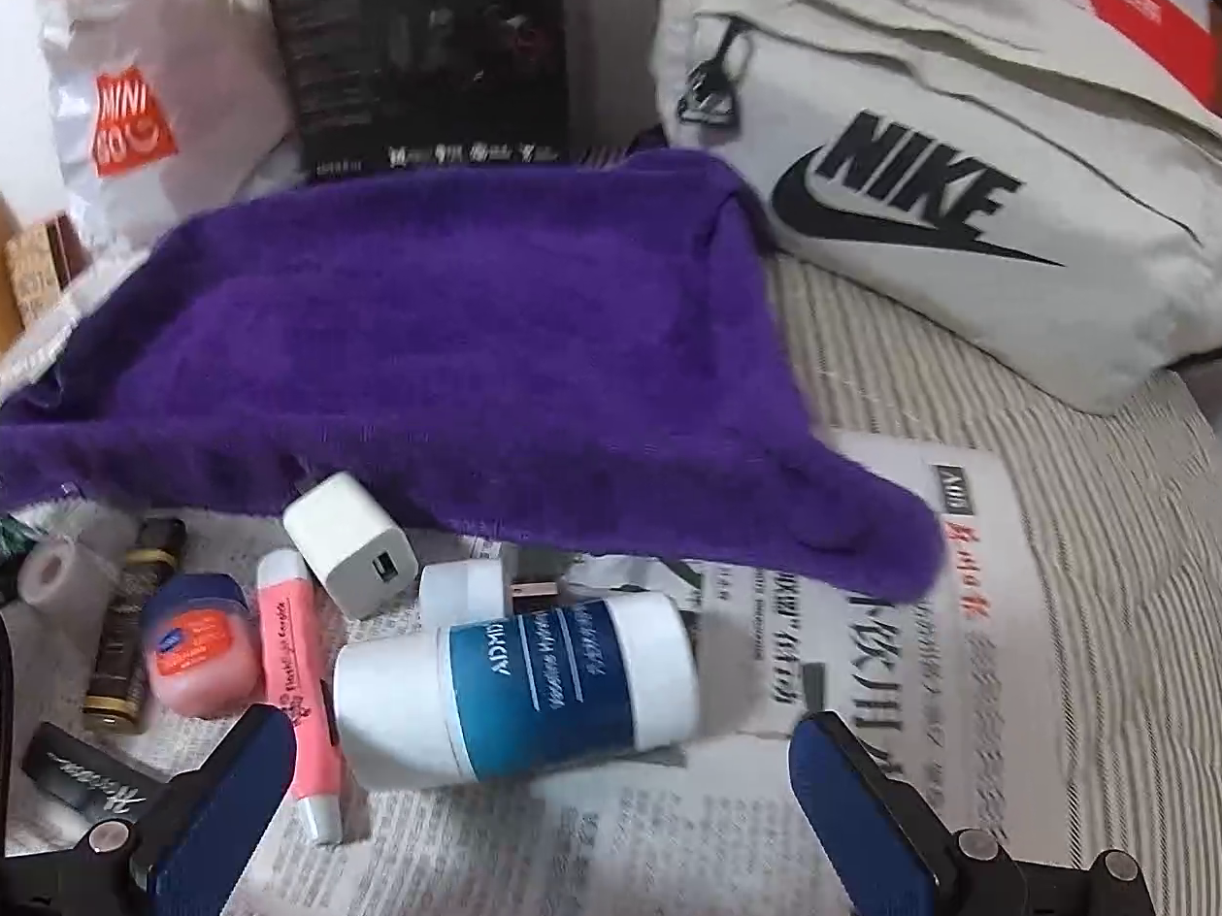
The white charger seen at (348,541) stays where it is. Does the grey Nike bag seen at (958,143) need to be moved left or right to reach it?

left

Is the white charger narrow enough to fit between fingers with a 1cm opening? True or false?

false

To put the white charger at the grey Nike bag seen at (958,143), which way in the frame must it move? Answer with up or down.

up

